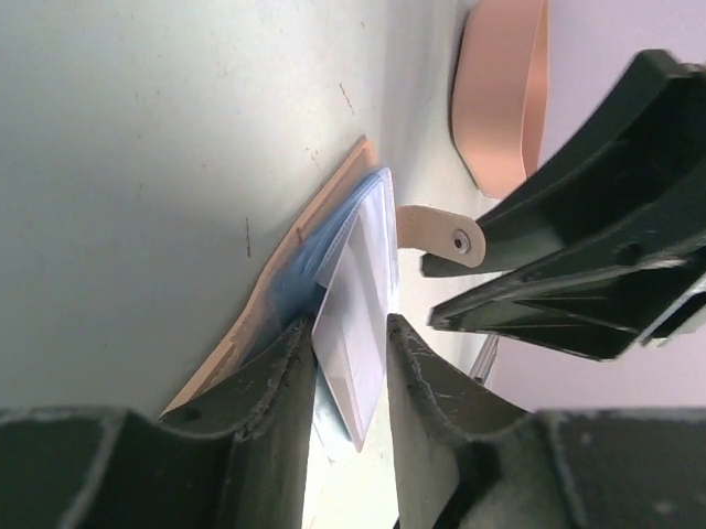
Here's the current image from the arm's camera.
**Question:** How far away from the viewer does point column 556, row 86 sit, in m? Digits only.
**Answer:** 0.685

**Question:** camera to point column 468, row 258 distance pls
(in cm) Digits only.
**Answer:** 17.3

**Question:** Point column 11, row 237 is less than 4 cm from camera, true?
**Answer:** No.

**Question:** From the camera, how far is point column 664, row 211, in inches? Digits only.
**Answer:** 6.0

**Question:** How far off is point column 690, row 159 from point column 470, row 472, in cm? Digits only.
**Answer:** 17.1

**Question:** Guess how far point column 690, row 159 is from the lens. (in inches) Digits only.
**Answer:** 6.6

